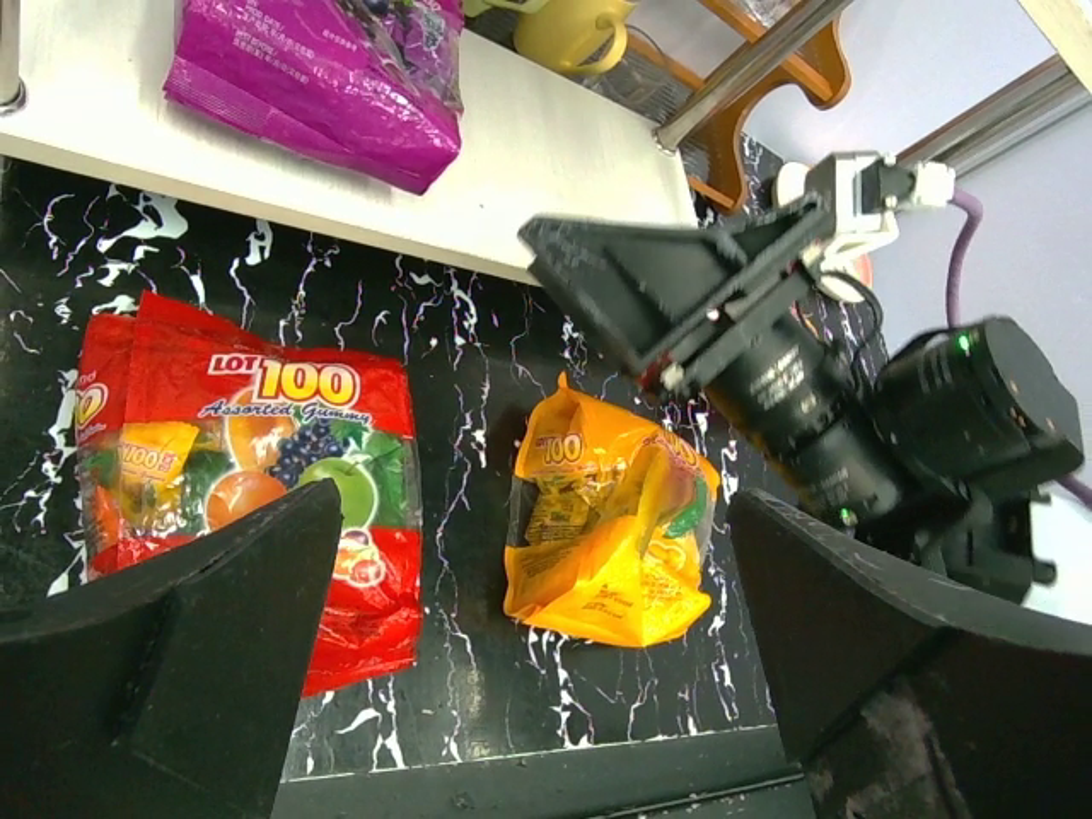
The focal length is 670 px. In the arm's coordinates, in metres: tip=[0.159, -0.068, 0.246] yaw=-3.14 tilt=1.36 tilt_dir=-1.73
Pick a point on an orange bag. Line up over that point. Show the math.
Orange bag: pixel (611, 493)
Spot straight below the gripper: (255, 621)
Gap right in the picture ~ 0.179 m
Gap up in the picture ~ 0.085 m
Picture right, in the arm's axes = (cos(yaw), sin(yaw)) = (cos(-3.14), sin(-3.14)) = (-1.000, -0.002)
Picture up, in the arm's axes = (-sin(yaw), cos(yaw)) = (0.002, -1.000)
Move = gap right * picture right + gap up * picture up = 0.179 * (-1.000, -0.002) + 0.085 * (0.002, -1.000) = (-0.179, -0.085) m
New position = tip + move = (0.159, -0.068) + (-0.179, -0.085) = (-0.020, -0.153) m
Length of the move = sqrt((-0.179)**2 + (-0.085)**2) = 0.198 m
Already lined up (within 0.02 m)? 0.198 >= 0.02, so no
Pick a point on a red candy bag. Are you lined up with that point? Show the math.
Red candy bag: pixel (232, 418)
Spot straight below the gripper: (255, 621)
Gap right in the picture ~ -0.041 m
Gap up in the picture ~ 0.075 m
Picture right, in the arm's axes = (cos(yaw), sin(yaw)) = (cos(-3.14), sin(-3.14)) = (-1.000, -0.002)
Picture up, in the arm's axes = (-sin(yaw), cos(yaw)) = (0.002, -1.000)
Move = gap right * picture right + gap up * picture up = -0.041 * (-1.000, -0.002) + 0.075 * (0.002, -1.000) = (0.041, -0.075) m
New position = tip + move = (0.159, -0.068) + (0.041, -0.075) = (0.200, -0.143) m
Length of the move = sqrt(0.041**2 + (-0.075)**2) = 0.085 m
Lined up (within 0.02 m)? 0.085 >= 0.02, so no
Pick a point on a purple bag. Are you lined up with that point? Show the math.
Purple bag: pixel (335, 81)
Spot straight below the gripper: (255, 621)
Gap right in the picture ~ -0.041 m (measured in the arm's xy plane; from this camera angle, the point appears right of the landing spot)
Gap up in the picture ~ 0.226 m
Picture right, in the arm's axes = (cos(yaw), sin(yaw)) = (cos(-3.14), sin(-3.14)) = (-1.000, -0.002)
Picture up, in the arm's axes = (-sin(yaw), cos(yaw)) = (0.002, -1.000)
Move = gap right * picture right + gap up * picture up = -0.041 * (-1.000, -0.002) + 0.226 * (0.002, -1.000) = (0.041, -0.226) m
New position = tip + move = (0.159, -0.068) + (0.041, -0.226) = (0.200, -0.294) m
Length of the move = sqrt(0.041**2 + (-0.226)**2) = 0.230 m
Lined up (within 0.02 m)? 0.230 >= 0.02, so no
